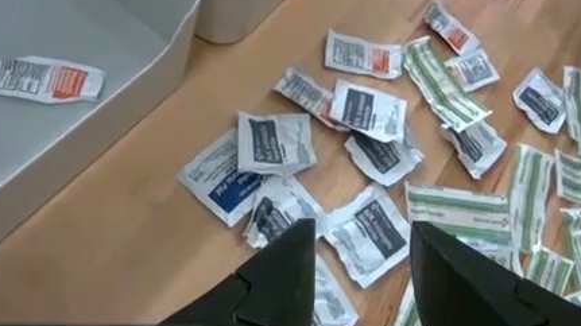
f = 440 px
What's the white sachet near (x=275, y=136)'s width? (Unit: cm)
I'd say 5.0 centimetres.
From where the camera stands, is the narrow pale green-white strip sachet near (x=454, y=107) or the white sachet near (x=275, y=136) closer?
That would be the white sachet.
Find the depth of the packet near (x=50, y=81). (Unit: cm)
26.4 centimetres.
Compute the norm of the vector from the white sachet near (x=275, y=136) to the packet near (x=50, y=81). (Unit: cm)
Roughly 14.1 centimetres.
